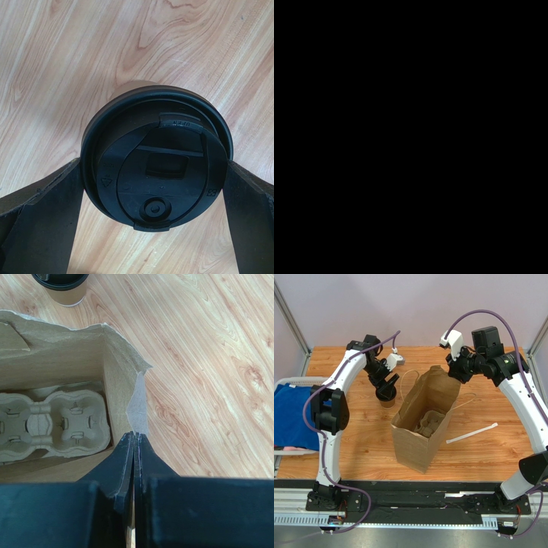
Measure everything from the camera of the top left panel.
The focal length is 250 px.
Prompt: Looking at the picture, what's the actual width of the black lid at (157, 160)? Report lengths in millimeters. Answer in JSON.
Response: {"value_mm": 79}

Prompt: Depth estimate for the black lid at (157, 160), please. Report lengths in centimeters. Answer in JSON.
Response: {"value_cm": 13}

